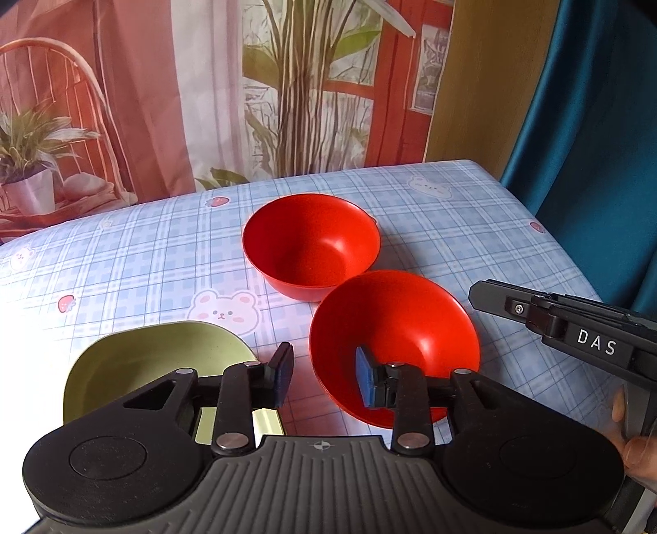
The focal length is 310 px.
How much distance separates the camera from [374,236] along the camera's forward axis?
0.264 metres

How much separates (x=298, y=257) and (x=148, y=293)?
0.156 metres

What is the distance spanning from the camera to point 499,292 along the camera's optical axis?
0.164m

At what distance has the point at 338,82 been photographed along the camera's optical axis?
37.9cm

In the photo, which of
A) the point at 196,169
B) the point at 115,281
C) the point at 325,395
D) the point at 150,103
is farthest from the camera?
the point at 196,169

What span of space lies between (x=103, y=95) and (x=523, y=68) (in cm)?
71.6

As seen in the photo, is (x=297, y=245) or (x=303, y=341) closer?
(x=303, y=341)

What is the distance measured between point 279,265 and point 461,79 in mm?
425

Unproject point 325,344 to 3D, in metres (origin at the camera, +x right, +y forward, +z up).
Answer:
(0.002, 0.206, -0.045)

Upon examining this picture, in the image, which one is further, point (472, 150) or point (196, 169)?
point (472, 150)

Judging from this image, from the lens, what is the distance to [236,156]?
44.8 centimetres

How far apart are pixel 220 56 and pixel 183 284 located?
0.305 meters

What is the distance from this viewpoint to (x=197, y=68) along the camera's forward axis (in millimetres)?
321

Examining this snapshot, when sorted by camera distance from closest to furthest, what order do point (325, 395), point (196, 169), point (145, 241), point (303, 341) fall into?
point (325, 395) → point (303, 341) → point (145, 241) → point (196, 169)

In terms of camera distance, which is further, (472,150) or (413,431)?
(472,150)

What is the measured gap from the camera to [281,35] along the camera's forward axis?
31.1 centimetres

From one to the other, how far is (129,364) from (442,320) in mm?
236

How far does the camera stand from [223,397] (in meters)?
0.077

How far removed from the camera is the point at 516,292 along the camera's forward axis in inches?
6.08

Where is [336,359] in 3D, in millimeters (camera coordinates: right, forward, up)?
(10, 209, -57)

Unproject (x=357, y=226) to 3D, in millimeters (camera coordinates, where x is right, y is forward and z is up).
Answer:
(33, 287, 48)

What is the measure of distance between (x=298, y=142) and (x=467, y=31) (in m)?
0.339

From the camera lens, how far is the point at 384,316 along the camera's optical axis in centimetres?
24.4
